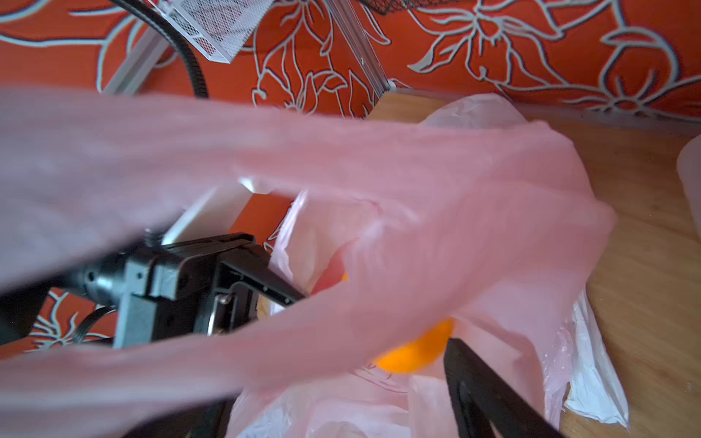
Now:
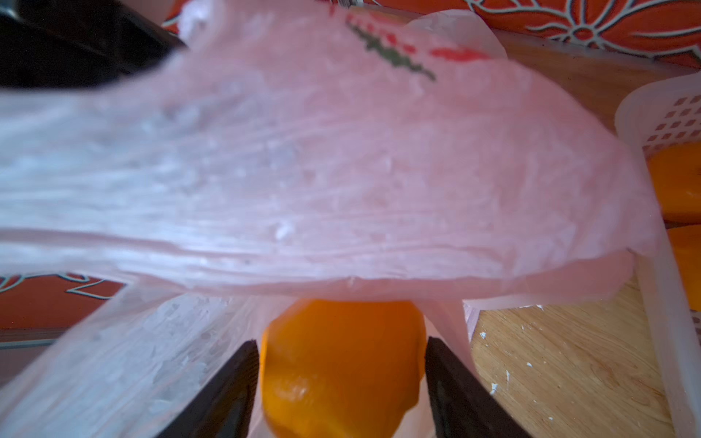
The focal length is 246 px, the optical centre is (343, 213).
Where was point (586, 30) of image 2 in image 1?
[628, 101]
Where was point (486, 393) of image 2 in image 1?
on the gripper
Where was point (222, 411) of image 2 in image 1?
on the gripper
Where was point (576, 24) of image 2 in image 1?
[616, 97]
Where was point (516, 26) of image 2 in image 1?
[549, 100]
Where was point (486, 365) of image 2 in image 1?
out of view
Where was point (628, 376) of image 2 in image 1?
out of view
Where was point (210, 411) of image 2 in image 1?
on the gripper
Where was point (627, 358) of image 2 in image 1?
out of view
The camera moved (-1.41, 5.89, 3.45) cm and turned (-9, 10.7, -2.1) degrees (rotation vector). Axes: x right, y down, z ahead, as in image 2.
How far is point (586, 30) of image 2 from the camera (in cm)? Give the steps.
In image 1: (628, 101)
Lens distortion: small, but non-square pixels can throw off triangulation
Depth ≈ 36.9 cm
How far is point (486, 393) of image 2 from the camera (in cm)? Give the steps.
In image 1: it moves with the camera, so can't triangulate
Depth ≈ 6.8 cm
